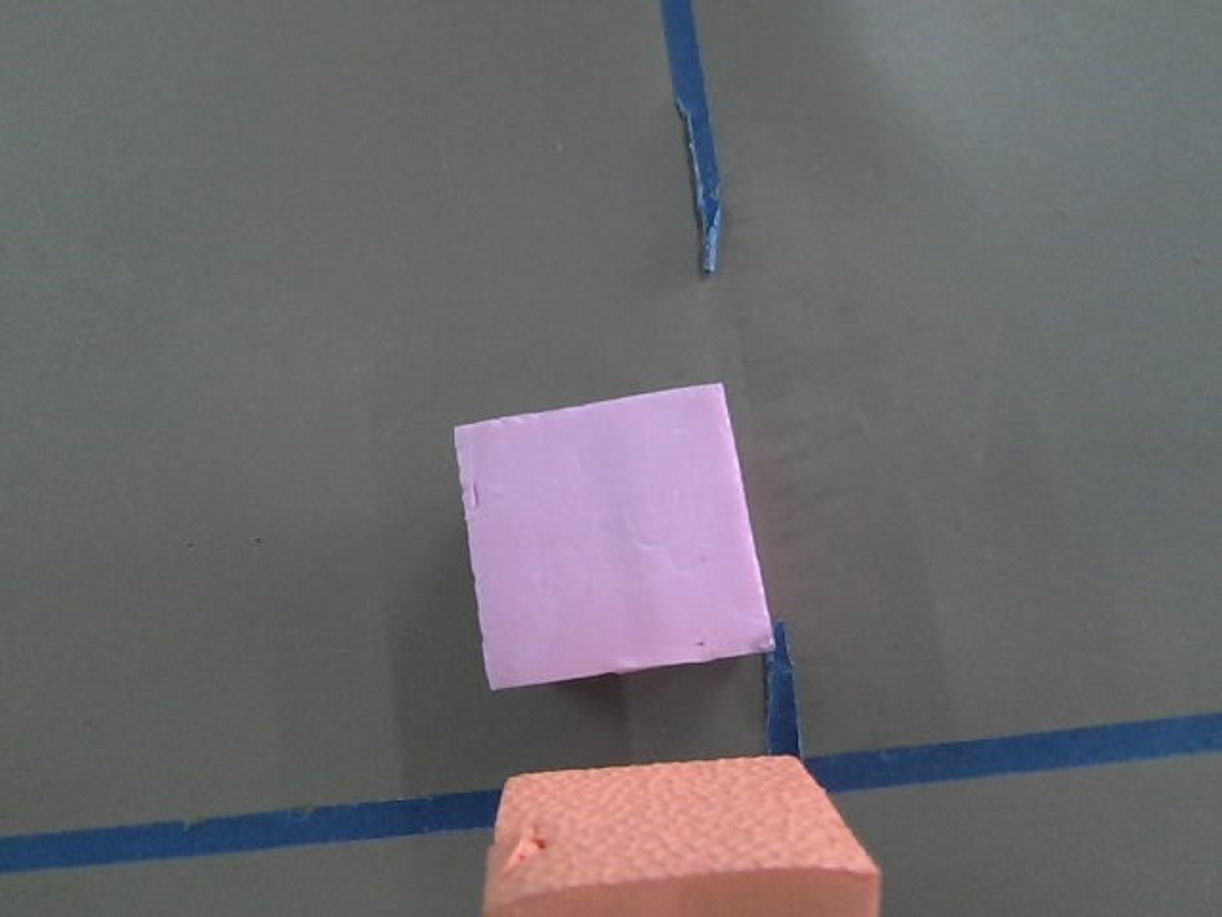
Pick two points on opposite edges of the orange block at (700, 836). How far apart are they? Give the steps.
Actual size ≈ 5.4 cm
Opposite edges: (495, 836), (854, 836)
Size in pixels = 854 - 495 = 359 px
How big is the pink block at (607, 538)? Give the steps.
Actual size ≈ 6.2 cm
Opposite edges: (472, 561), (747, 515)
Size in pixels = √((747 - 472)² + (561 - 515)²) = 279 px
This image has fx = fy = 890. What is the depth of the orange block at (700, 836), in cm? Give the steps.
Distance = focal length × actual size / size in pixels = 890 × 5.4 / 359 = 13.4 cm
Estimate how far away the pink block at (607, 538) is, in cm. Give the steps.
Distance = focal length × actual size / size in pixels = 890 × 6.2 / 279 = 19.8 cm
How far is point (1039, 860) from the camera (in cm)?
23.2
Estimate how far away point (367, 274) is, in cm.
27.6
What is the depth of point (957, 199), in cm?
26.8
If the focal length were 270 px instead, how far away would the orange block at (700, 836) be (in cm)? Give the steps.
Distance = focal length × actual size / size in pixels = 270 × 5.4 / 359 = 4.1 cm
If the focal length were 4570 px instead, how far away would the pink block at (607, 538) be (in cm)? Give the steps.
Distance = focal length × actual size / size in pixels = 4570 × 6.2 / 279 = 101.6 cm
